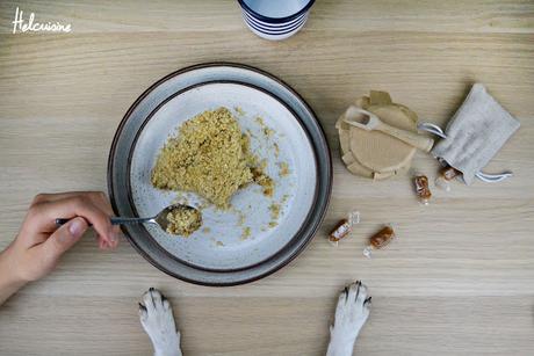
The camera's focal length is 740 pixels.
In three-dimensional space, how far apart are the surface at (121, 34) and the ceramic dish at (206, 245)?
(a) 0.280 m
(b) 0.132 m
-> a
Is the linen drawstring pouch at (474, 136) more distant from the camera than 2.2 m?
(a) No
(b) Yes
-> a
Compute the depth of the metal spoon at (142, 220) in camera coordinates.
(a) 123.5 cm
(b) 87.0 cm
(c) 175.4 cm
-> b
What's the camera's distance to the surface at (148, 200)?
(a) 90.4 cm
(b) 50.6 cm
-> a
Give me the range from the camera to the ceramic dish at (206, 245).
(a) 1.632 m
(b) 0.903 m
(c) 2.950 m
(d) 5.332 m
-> b
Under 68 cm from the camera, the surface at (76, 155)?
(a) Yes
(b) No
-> b
